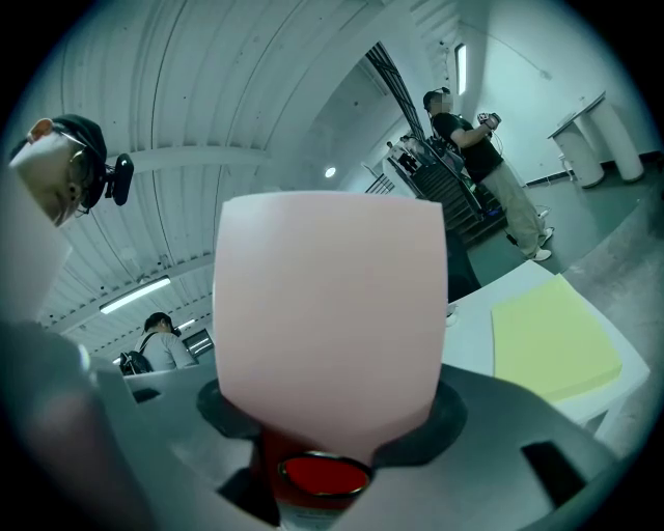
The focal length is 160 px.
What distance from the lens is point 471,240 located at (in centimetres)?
246.0

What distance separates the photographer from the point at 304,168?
5.361 meters

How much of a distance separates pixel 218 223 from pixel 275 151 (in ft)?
4.356

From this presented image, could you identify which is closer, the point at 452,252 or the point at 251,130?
the point at 452,252

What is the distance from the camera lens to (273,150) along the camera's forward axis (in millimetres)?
1441

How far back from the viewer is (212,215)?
1.771m

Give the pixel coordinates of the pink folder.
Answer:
(330,302)

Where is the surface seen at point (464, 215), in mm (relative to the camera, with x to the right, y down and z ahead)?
(2825, -1126, 2672)

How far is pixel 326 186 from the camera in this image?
6718mm

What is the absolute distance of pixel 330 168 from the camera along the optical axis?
573.5 centimetres

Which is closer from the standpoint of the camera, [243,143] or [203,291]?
[243,143]

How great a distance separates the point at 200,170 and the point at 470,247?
4279 millimetres

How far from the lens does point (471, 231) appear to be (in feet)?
8.137

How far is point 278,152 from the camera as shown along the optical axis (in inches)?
56.41

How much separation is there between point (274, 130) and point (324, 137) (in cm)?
447.3

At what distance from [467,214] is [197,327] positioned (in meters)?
8.299

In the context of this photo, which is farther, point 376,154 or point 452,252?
point 376,154

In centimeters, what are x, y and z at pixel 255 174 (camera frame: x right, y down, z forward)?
(-95.9, -117.9, 170.3)
